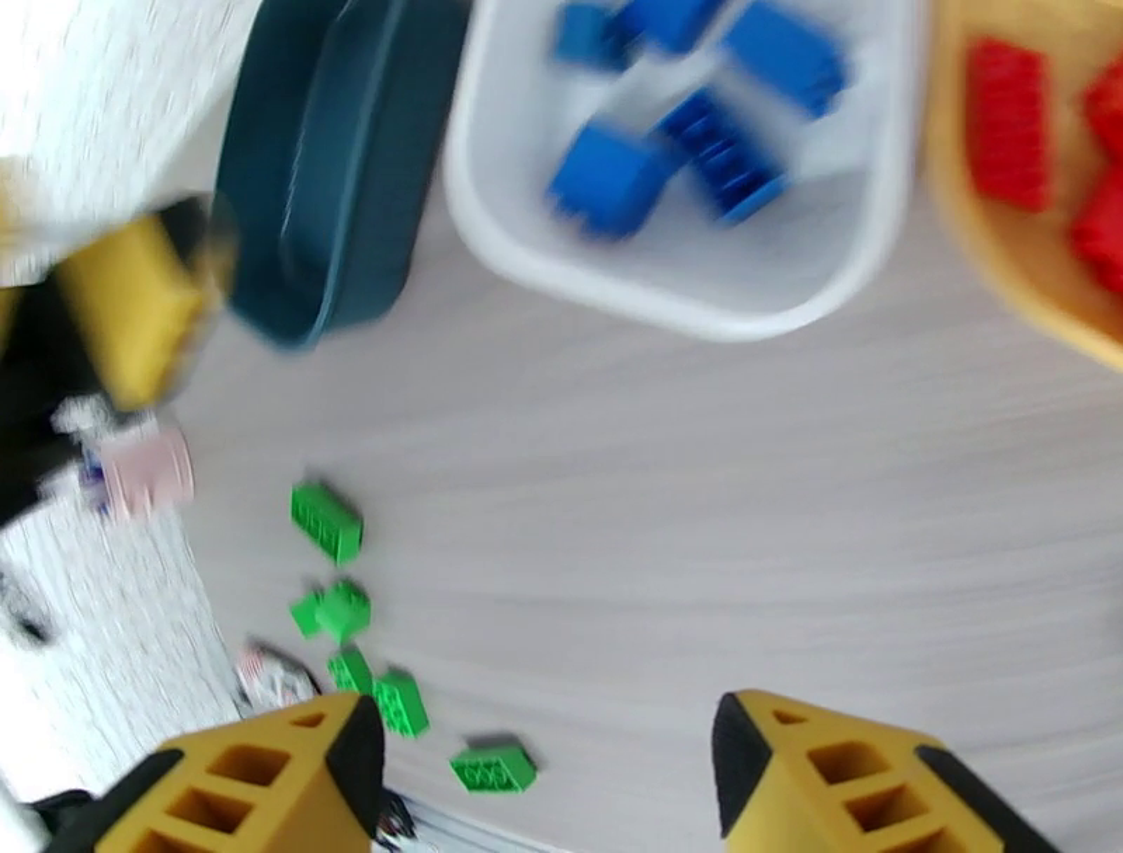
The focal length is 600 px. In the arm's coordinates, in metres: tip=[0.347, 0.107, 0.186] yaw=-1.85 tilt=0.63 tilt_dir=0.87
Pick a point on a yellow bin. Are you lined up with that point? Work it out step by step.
Yellow bin: pixel (1019, 250)
Spot straight below the gripper: (793, 469)
Gap right in the image ≈ 0.092 m
Gap up in the image ≈ 0.096 m
Image right, in the arm's axes = (cos(yaw), sin(yaw)) = (cos(-1.85), sin(-1.85)) = (-0.276, -0.961)
Image up, in the arm's axes = (-sin(yaw), cos(yaw)) = (0.961, -0.276)
Move = gap right · image right + gap up · image up = 0.092 · (-0.276, -0.961) + 0.096 · (0.961, -0.276) = (0.067, -0.115) m
Goal = tip + move = (0.347, 0.107) + (0.067, -0.115) = (0.414, -0.008) m
Distance to move = √(0.067² + (-0.115)²) = 0.133 m
Lined up (within 0.02 m)? 0.133 ≥ 0.02, so no
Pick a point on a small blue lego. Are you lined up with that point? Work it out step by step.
Small blue lego: pixel (730, 164)
Spot straight below the gripper: (793, 469)
Gap right in the image ≈ -0.021 m
Gap up in the image ≈ 0.118 m
Image right, in the arm's axes = (cos(yaw), sin(yaw)) = (cos(-1.85), sin(-1.85)) = (-0.276, -0.961)
Image up, in the arm's axes = (-sin(yaw), cos(yaw)) = (0.961, -0.276)
Move = gap right · image right + gap up · image up = -0.021 · (-0.276, -0.961) + 0.118 · (0.961, -0.276) = (0.119, -0.012) m
Goal = tip + move = (0.347, 0.107) + (0.119, -0.012) = (0.466, 0.095) m
Distance to move = √(0.119² + (-0.012)²) = 0.120 m
Lined up (within 0.02 m)? 0.120 ≥ 0.02, so no
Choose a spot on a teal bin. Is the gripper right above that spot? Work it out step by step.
Teal bin: pixel (344, 82)
Spot straight below the gripper: (793, 469)
Gap right in the image ≈ -0.274 m
Gap up in the image ≈ 0.221 m
Image right, in the arm's axes = (cos(yaw), sin(yaw)) = (cos(-1.85), sin(-1.85)) = (-0.276, -0.961)
Image up, in the arm's axes = (-sin(yaw), cos(yaw)) = (0.961, -0.276)
Move = gap right · image right + gap up · image up = -0.274 · (-0.276, -0.961) + 0.221 · (0.961, -0.276) = (0.288, 0.202) m
Goal = tip + move = (0.347, 0.107) + (0.288, 0.202) = (0.635, 0.309) m
Distance to move = √(0.288² + 0.202²) = 0.352 m
Lined up (within 0.02 m)? 0.352 ≥ 0.02, so no
